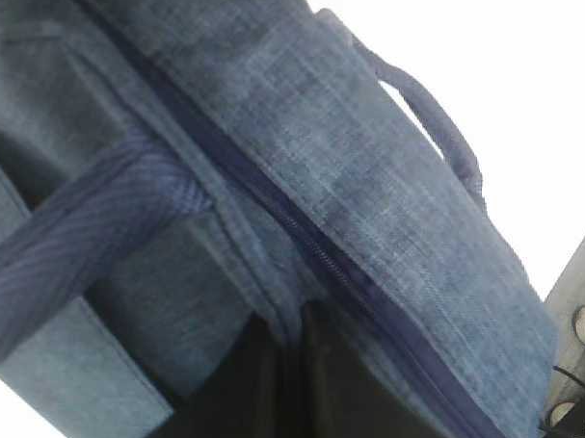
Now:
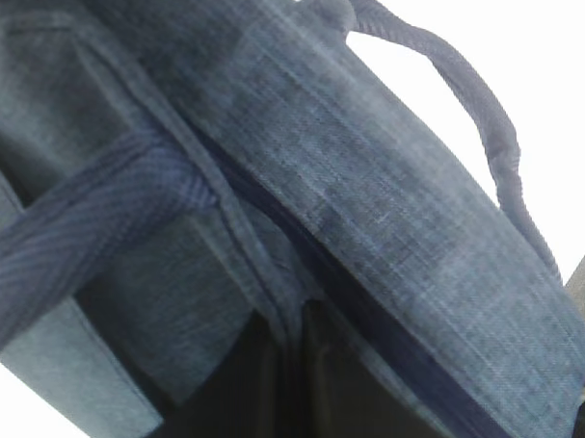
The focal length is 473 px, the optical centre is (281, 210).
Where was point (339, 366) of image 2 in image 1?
on the gripper
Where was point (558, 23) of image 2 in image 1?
[532, 53]
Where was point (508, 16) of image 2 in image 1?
[485, 47]
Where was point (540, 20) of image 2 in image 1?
[515, 51]
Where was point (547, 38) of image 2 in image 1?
[522, 67]
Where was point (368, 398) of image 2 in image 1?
on the gripper
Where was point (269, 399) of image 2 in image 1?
on the gripper
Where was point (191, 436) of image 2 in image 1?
on the gripper
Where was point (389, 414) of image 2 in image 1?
on the gripper
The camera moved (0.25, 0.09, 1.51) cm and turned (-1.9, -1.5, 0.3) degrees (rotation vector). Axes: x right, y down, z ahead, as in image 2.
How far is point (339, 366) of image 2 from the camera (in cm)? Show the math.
In image 1: it moves with the camera, so can't triangulate
Depth ~ 8.5 cm
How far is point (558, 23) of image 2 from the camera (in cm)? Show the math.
In image 1: (532, 53)
Lens distortion: small
Corrected for the turn = (532, 53) rotated by (1.9, 1.5, -0.3) degrees = (550, 32)
Disparity in y = 32 - 23 = 9 px, too small to triangulate
Depth ~ 33.4 cm
